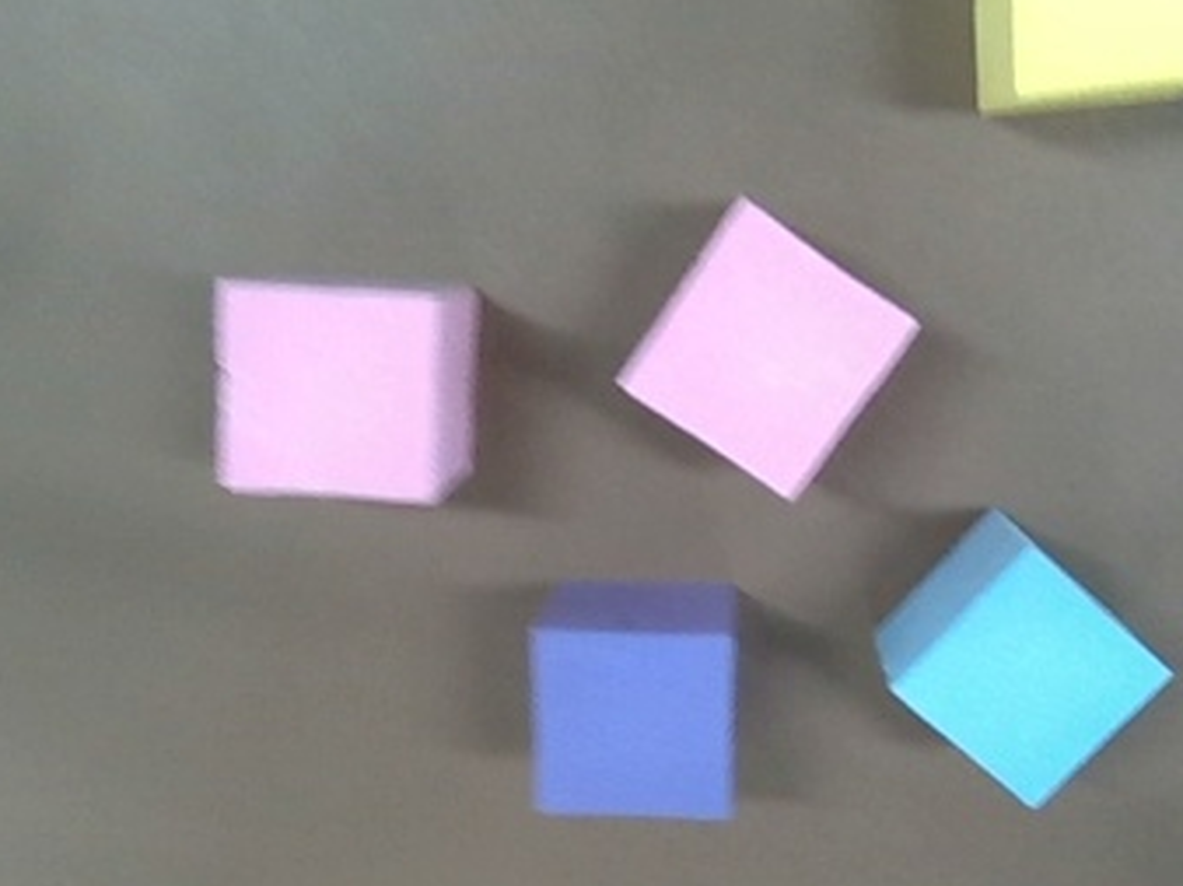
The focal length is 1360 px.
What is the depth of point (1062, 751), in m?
0.412
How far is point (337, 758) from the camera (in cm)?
48.8
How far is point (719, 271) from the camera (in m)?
0.379
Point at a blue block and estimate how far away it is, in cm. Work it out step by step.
Position in the image: (1027, 677)
Edges: (924, 578), (1102, 747)
Apparent size = sqrt((1102 - 924)^2 + (747 - 578)^2) = 245 px
True size ≈ 7.8 cm
Depth = focal length * true size / apparent size = 1360 * 7.8 / 245 = 43.3 cm
